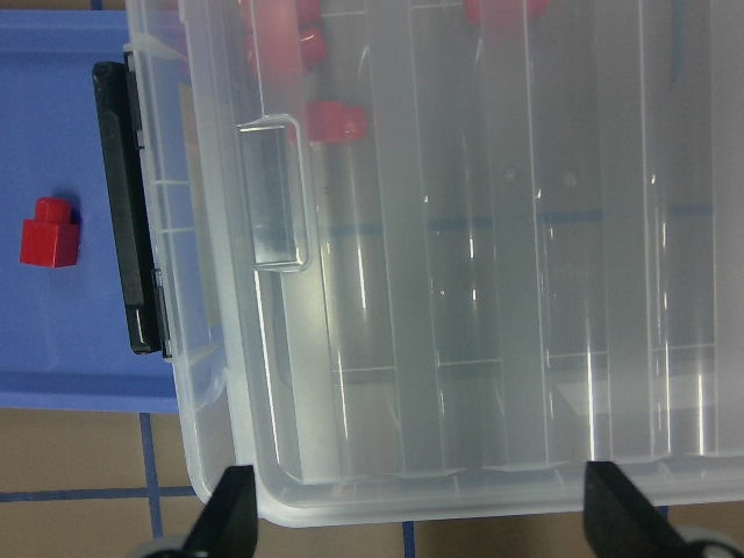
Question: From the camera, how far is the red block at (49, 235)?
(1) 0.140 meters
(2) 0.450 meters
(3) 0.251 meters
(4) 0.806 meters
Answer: 2

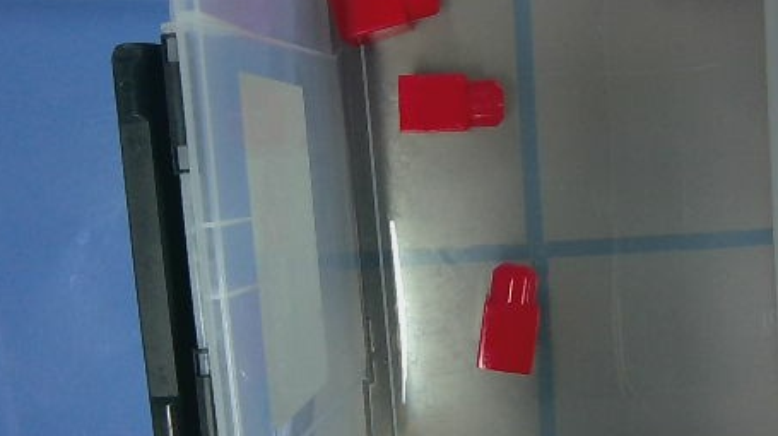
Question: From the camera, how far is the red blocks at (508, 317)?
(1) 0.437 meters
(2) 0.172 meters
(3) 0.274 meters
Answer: 1

